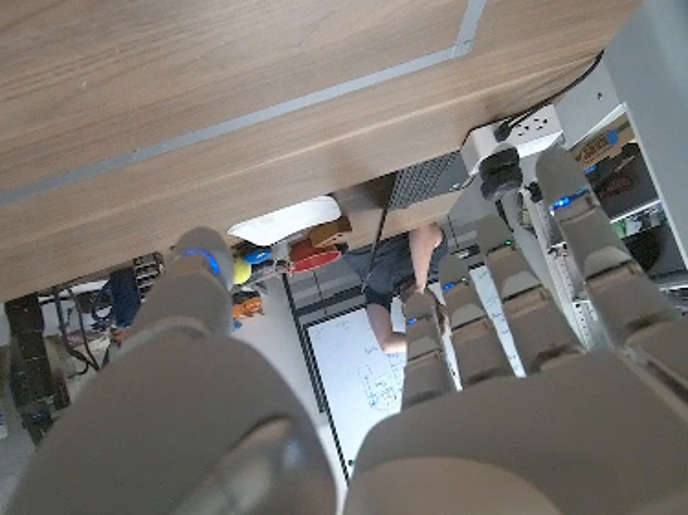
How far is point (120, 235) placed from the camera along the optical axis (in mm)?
582

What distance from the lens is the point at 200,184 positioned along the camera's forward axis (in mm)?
519

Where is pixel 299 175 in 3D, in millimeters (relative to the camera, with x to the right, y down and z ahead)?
(-59, -105, 580)

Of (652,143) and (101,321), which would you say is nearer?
(101,321)

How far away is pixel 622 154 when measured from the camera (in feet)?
5.308

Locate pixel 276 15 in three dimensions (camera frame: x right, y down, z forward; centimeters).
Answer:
(-4.8, -16.3, 31.2)

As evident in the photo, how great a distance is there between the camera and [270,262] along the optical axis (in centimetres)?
112.3

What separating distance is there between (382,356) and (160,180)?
69.52 inches

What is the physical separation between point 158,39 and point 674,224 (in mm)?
1644

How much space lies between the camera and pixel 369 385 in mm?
2086

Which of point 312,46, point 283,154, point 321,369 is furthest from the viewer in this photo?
point 321,369

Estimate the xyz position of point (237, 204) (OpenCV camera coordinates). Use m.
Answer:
(-0.151, -0.070, 0.611)

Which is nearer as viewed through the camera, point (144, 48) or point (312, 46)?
point (144, 48)

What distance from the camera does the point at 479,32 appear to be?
39.8 centimetres

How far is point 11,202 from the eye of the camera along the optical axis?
437mm

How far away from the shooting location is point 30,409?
82.4cm

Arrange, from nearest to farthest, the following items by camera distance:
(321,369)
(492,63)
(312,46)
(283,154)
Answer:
(312,46) → (492,63) → (283,154) → (321,369)

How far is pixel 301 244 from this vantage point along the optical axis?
3.543 ft

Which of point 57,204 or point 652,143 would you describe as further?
point 652,143

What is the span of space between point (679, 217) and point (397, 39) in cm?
147.6

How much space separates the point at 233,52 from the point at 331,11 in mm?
81

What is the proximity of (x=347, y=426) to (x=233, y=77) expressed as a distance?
194.4cm

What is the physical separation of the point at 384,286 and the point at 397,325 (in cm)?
20.4
